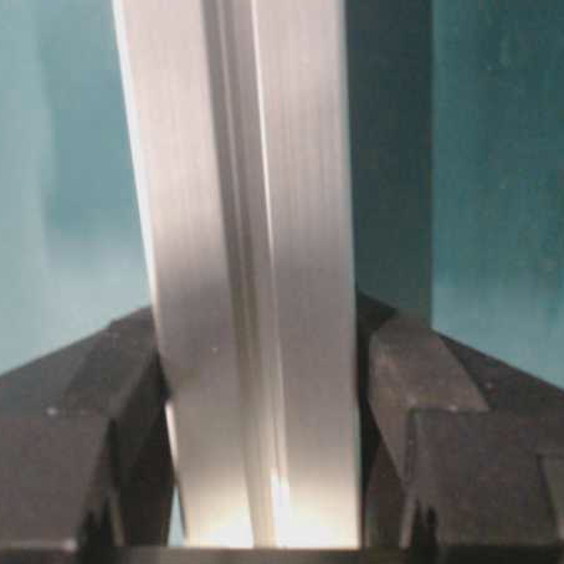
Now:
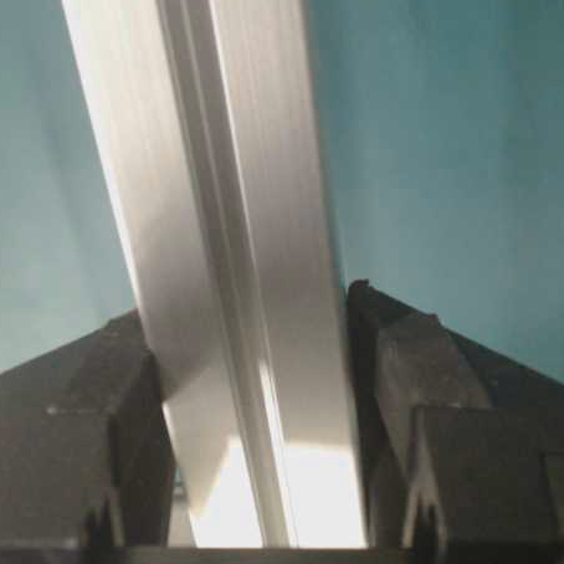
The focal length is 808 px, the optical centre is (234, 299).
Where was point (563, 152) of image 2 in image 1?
out of view
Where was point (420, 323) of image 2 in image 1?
on the gripper
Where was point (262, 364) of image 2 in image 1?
moved
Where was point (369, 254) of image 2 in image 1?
out of view
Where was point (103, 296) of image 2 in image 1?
out of view
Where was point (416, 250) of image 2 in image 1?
out of view
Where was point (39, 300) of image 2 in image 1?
out of view
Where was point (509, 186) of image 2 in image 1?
out of view
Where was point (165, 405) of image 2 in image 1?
moved
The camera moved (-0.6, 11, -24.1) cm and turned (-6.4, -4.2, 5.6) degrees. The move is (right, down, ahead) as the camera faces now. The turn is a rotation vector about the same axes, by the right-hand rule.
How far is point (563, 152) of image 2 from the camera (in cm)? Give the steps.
In image 1: out of view, so can't triangulate
Estimated depth: about 42.8 cm
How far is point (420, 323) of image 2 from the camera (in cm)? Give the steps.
In image 1: it moves with the camera, so can't triangulate
Estimated depth: about 12.4 cm
